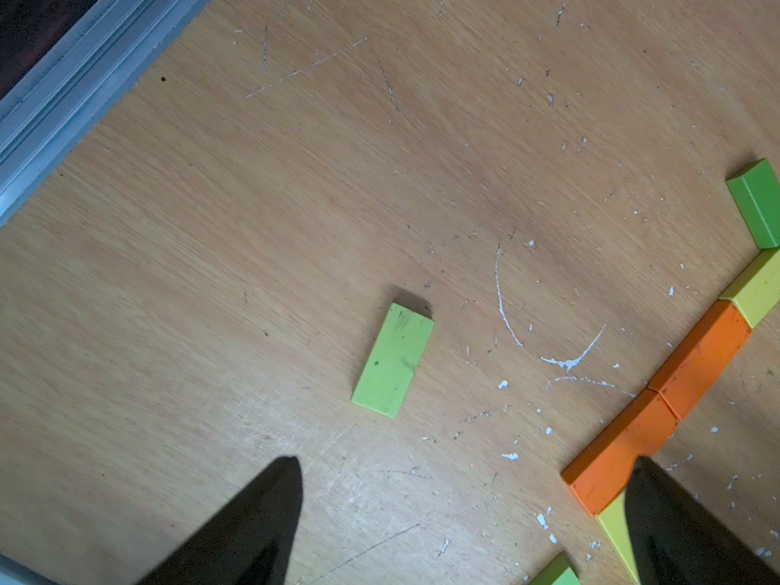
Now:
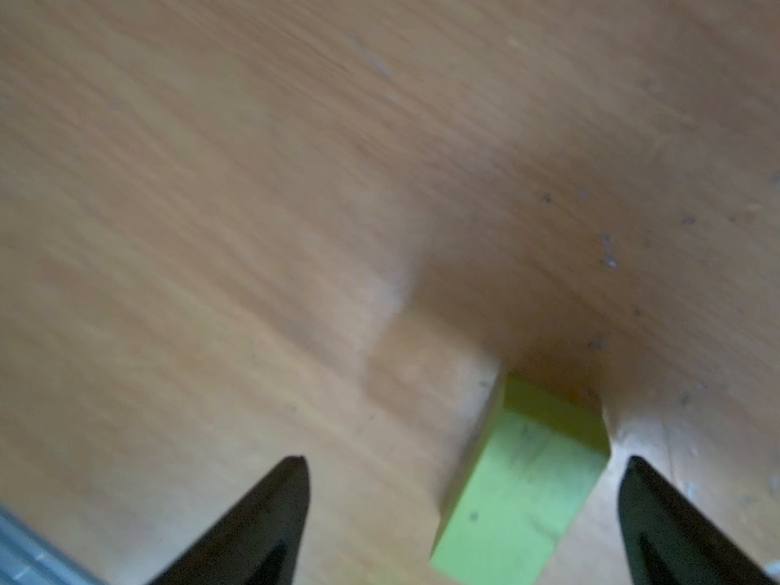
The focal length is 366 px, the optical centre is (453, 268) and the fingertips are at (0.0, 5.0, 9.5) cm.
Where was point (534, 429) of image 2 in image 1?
[405, 311]
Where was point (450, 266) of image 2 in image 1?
[367, 252]
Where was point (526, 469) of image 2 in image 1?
[401, 331]
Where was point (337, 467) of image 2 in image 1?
[290, 369]
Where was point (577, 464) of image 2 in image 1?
[423, 326]
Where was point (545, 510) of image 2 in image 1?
[408, 353]
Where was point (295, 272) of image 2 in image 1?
[284, 251]
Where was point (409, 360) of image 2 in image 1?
[343, 298]
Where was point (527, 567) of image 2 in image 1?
[401, 388]
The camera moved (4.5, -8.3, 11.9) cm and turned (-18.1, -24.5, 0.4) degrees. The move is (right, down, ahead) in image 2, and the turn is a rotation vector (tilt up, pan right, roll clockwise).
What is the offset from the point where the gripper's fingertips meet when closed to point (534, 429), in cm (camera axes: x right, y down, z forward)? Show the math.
Same point in image 1: (405, 311)
Lens distortion: small
Without the rotation = (405, 311) rotated by (18.1, 24.5, -0.4) degrees = (567, 192)
Parallax in y = 192 - 429 = -237 px
Pixels from centre = 192 - 268 = -76 px
Depth = (focal length * move down - pixels from centre * move ahead) / parallax = (366 * (-8.3) - (-76) * 11.9) / (-237) = (-3037.8 - (-904.4)) / (-237) = -2133.4 / (-237) = 9.0 cm
Right of the camera ~ 2.0 cm
Down from the camera ~ 3.7 cm
Offset = (right, down, depth) - fingertips = (2.0, 3.7, 9.0) - (0.0, 5.0, 9.5) = (2.0, -1.3, -0.5) cm
If I closed now, would that point be between the fingertips? maybe
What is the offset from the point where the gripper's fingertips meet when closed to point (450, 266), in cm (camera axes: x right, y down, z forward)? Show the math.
Same point in image 1: (367, 252)
Lens distortion: small
Without the rotation = (367, 252) rotated by (18.1, 24.5, -0.4) degrees = (526, 129)
Parallax in y = 129 - 266 = -137 px
Pixels from centre = 129 - 268 = -139 px
Depth = (focal length * move down - pixels from centre * move ahead) / parallax = (366 * (-8.3) - (-139) * 11.9) / (-137) = (-3037.8 - (-1654.1)) / (-137) = -1383.7 / (-137) = 10.1 cm
Right of the camera = (x - centre x) * depth / focal length = (450 - 453) * 10.1 / 366 = -0.1 cm
Down from the camera = (y - centre y) * depth / focal length = (266 - 268) * 10.1 / 366 = -0.1 cm
Offset = (right, down, depth) - fingertips = (-0.1, -0.1, 10.1) - (0.0, 5.0, 9.5) = (-0.1, -5.1, 0.6) cm
If I closed now, would that point be between the fingertips? no
